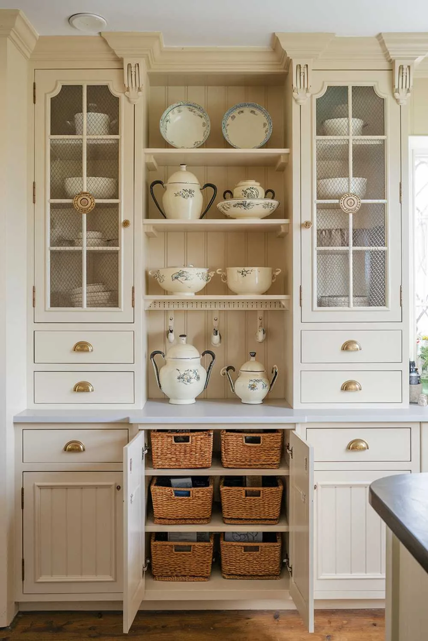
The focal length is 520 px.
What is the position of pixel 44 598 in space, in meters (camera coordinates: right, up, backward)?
(-0.72, -1.18, -2.23)

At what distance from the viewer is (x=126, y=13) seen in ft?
6.94

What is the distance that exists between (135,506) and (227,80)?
2.01 metres

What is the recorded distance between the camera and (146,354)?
2.59 m

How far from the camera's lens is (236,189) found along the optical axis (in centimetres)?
247

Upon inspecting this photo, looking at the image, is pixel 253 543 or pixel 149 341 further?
pixel 149 341

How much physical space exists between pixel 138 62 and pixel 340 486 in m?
2.06

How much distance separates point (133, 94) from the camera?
2.33 m

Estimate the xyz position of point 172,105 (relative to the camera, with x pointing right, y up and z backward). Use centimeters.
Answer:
(-20, 101, -247)

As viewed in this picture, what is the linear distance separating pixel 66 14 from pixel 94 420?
65.7 inches

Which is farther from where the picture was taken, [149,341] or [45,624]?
[149,341]

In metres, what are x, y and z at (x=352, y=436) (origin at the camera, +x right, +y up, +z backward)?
(0.59, -0.50, -2.24)

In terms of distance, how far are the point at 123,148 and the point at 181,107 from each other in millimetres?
393

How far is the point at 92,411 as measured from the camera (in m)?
2.30

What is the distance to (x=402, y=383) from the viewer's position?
2371 millimetres

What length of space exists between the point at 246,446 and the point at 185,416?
0.98 feet

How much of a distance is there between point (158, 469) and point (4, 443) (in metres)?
0.64

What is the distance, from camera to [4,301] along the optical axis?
215 centimetres

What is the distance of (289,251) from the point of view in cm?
245

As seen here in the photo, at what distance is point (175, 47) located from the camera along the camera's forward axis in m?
2.39
